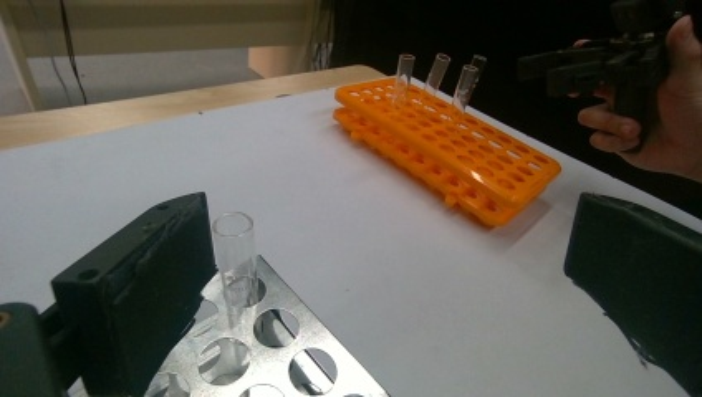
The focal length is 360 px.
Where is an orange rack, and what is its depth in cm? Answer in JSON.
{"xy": [489, 172], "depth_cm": 34.3}
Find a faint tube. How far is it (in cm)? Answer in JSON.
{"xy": [442, 60], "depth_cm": 36.7}
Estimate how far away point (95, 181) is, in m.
0.301
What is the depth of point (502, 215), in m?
0.334
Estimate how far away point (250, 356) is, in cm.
13.8
